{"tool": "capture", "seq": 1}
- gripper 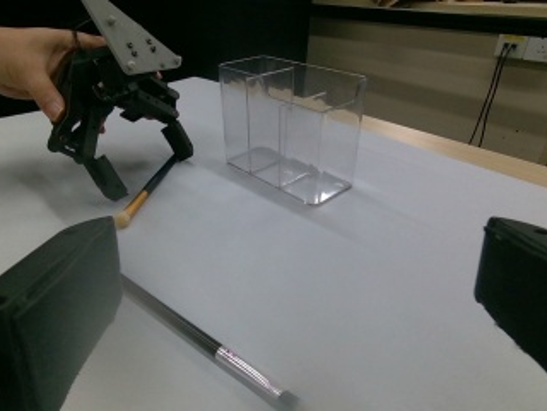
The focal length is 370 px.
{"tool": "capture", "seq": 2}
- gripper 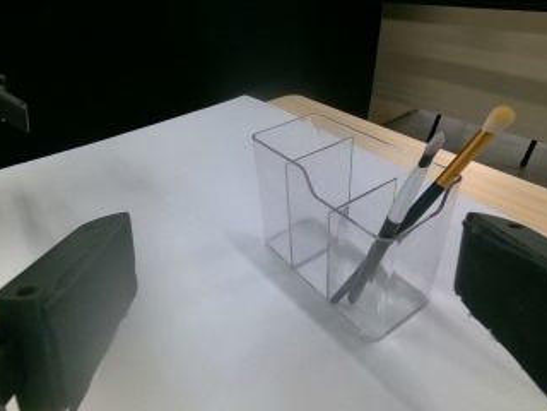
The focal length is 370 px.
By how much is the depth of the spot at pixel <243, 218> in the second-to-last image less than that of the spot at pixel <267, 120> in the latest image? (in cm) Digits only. 23.3
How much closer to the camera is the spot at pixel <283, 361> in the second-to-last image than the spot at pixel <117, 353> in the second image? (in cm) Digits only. 4.8
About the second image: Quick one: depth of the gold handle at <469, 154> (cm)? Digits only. 19.3
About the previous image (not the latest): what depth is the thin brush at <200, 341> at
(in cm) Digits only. 20.3
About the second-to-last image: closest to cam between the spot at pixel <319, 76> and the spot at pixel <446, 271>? spot at pixel <446, 271>
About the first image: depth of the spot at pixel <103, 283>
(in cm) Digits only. 7.9
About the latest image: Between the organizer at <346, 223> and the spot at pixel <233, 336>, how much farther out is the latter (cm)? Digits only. 4.1
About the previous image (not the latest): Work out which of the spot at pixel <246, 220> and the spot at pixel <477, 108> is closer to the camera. spot at pixel <246, 220>
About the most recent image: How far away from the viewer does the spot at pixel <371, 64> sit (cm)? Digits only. 134.2
